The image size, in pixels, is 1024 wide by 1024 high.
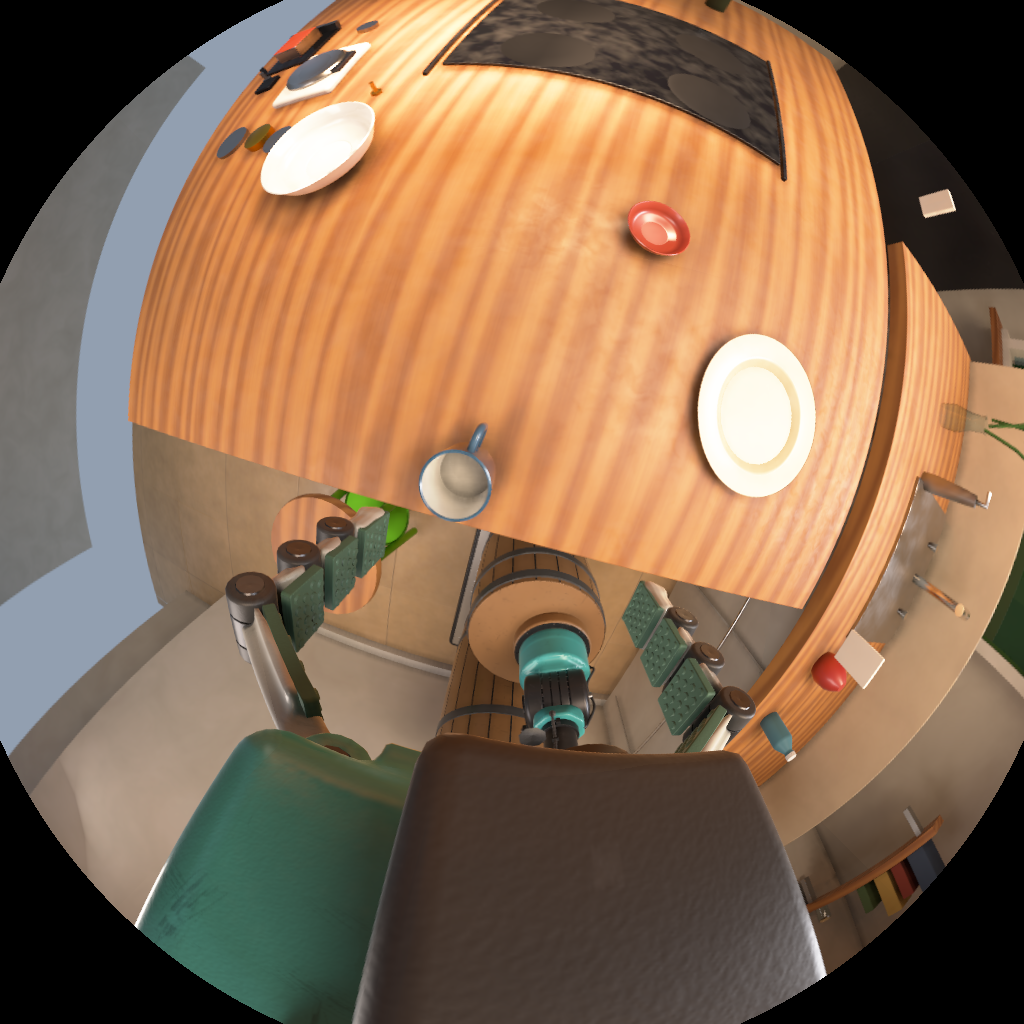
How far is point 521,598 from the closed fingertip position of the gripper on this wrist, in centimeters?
66.6

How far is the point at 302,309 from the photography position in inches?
16.12

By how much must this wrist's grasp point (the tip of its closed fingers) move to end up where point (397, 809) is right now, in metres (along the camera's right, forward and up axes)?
(-0.013, -0.121, -0.009)

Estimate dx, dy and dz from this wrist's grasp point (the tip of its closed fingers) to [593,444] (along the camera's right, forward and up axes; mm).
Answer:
(117, 324, 123)

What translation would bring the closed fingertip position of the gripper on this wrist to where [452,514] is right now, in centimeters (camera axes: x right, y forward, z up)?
(-7.6, 27.9, 2.2)

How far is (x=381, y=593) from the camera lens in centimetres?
166.7

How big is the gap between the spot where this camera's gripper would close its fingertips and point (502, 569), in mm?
723

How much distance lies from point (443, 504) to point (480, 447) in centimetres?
9.4

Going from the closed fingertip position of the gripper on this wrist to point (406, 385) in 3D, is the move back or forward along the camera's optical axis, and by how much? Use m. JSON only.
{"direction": "forward", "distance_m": 0.305}

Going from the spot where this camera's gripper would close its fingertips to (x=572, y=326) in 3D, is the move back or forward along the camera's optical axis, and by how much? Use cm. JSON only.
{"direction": "forward", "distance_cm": 27.2}

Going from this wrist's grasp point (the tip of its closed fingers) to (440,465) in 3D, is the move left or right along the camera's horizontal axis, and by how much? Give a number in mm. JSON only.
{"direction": "left", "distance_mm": 104}

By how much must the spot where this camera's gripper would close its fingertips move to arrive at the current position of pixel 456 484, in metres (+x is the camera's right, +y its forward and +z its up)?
(-0.082, 0.344, 0.066)

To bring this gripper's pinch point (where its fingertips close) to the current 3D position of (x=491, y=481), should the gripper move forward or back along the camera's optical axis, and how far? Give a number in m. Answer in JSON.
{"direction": "forward", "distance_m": 0.253}

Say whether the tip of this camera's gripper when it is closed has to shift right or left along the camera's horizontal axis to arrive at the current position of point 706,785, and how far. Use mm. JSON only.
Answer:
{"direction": "right", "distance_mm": 16}

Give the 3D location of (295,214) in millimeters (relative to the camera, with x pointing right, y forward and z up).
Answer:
(-387, 344, 532)

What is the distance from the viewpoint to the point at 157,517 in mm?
1609

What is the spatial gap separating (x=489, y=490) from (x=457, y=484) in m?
0.107

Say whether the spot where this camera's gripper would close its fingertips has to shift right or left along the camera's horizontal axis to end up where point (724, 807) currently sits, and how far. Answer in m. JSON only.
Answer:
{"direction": "right", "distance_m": 0.017}

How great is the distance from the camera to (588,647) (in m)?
0.783

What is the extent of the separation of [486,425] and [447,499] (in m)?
0.120
